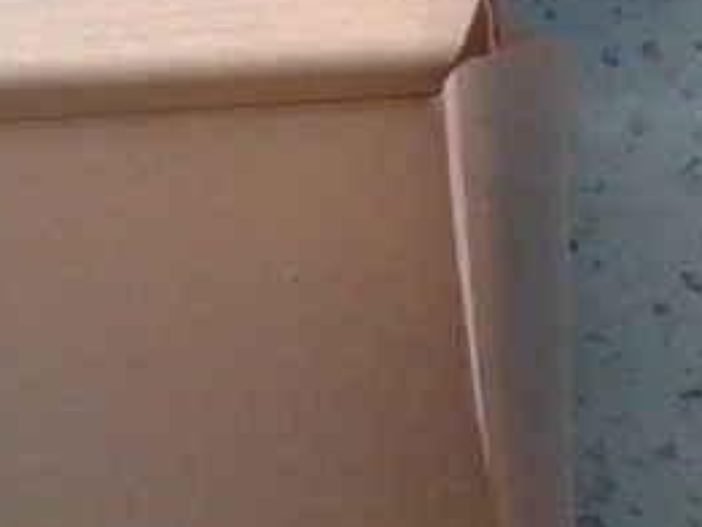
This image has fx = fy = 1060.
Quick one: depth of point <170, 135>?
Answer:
Somewhere near 0.119m.
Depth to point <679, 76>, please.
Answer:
0.112m or so.
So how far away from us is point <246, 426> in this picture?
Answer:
Estimated at 0.118m.
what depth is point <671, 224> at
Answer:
About 0.113m.
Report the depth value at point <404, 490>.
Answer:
Point <404, 490> sits about 0.114m away.
